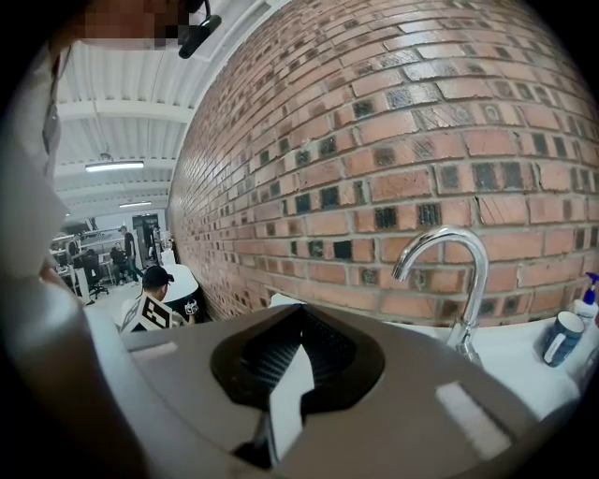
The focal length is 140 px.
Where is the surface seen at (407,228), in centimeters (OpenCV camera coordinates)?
(19.6, -1.5, 22.6)

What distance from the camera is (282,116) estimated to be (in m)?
0.356

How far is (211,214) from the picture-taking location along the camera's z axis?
81.5 cm

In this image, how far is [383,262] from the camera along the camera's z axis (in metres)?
0.263

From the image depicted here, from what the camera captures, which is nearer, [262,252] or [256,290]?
[262,252]

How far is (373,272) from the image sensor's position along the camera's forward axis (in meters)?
0.277

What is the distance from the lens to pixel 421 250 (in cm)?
15.1

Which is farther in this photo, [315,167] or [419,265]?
[315,167]

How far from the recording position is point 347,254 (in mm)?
309

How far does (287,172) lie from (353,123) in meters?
0.210

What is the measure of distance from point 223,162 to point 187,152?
129.1cm

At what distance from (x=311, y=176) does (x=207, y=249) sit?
40.49 inches

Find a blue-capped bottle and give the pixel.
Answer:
[588, 310]

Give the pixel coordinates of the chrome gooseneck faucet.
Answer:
(481, 273)

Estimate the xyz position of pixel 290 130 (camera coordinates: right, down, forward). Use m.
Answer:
(-0.031, -0.303, 0.347)

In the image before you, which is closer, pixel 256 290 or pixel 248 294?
pixel 256 290

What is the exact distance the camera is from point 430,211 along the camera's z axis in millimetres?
195

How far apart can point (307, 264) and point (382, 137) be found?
0.345 meters

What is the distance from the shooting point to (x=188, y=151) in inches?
48.10
